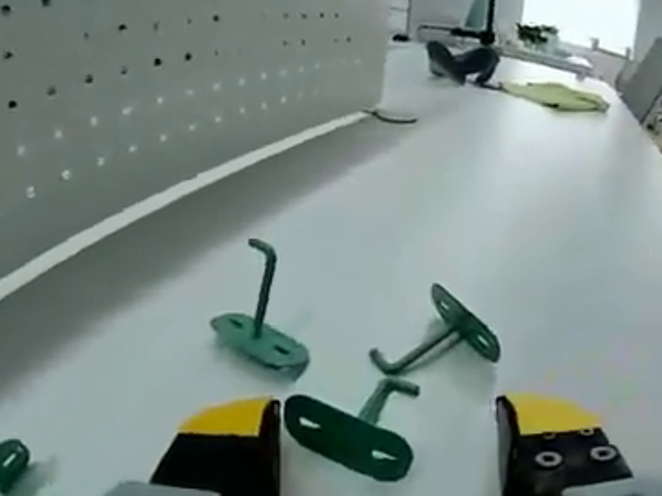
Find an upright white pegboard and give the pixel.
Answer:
(61, 45)

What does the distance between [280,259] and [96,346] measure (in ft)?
0.363

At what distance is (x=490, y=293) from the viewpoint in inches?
7.53

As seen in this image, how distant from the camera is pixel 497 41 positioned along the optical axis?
276.6cm

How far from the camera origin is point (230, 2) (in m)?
0.239

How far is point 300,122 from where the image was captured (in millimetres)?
368

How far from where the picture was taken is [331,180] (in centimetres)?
30.2

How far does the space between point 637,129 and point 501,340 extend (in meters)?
0.701

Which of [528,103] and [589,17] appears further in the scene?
[589,17]

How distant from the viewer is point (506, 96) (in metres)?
0.668

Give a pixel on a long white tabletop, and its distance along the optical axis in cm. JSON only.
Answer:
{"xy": [556, 228], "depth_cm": 24.6}

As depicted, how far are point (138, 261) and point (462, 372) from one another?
0.599 ft

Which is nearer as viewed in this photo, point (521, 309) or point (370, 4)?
point (521, 309)

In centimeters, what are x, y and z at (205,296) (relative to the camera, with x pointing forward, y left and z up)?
(18.9, 6.4, -2.5)

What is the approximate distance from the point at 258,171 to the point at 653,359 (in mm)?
307

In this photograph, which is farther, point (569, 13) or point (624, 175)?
point (569, 13)

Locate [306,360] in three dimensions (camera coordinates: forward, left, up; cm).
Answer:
(15.5, 1.1, -4.6)

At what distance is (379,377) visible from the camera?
0.493 ft

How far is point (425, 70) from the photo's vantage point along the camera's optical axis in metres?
0.867
